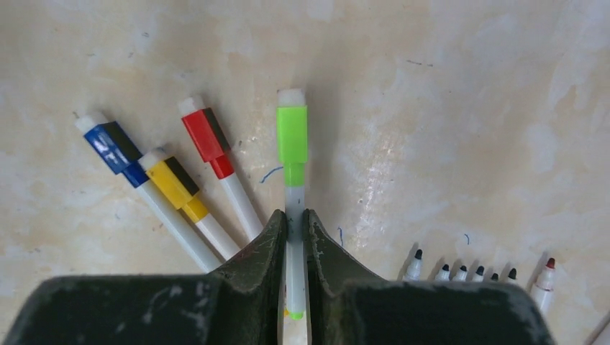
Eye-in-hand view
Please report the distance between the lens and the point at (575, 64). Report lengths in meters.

0.141 m.

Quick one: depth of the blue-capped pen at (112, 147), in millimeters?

146 mm, roughly.

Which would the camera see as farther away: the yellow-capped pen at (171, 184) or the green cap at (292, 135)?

The yellow-capped pen is further away.

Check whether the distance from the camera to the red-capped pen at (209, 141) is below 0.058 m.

No.

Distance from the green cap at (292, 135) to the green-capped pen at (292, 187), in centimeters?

Close to 2.3 cm.

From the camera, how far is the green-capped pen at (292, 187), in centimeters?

Its depth is about 13.7 cm.

